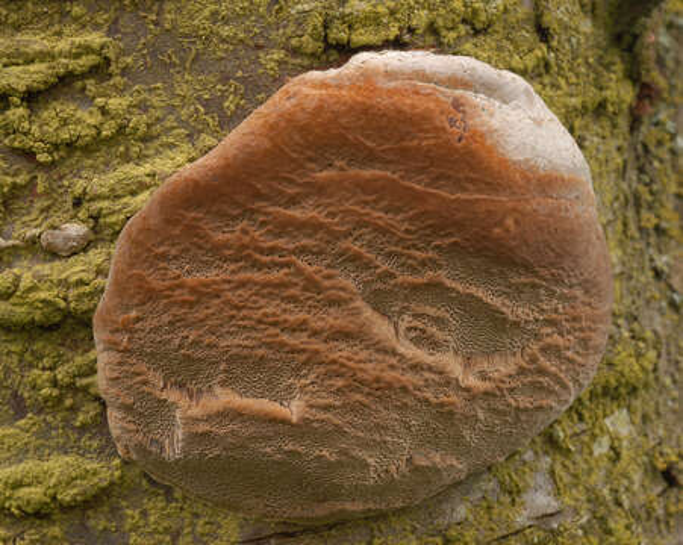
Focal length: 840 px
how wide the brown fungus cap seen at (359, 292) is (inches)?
2.9 in
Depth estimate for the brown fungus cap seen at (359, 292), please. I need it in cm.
11.3 cm
